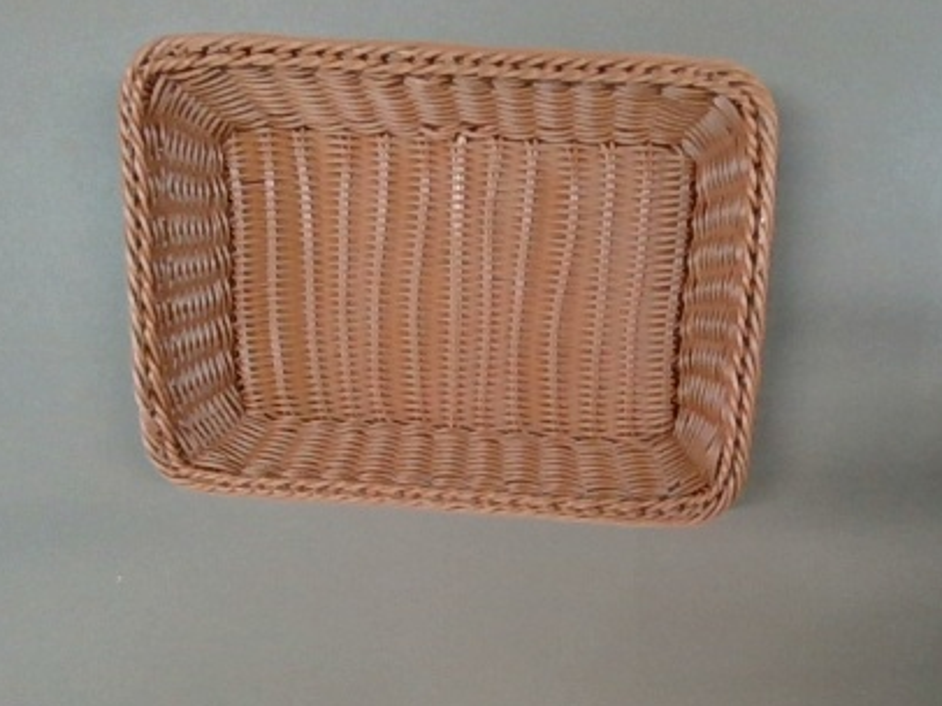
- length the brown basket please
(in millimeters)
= 343
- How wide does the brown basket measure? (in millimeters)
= 242
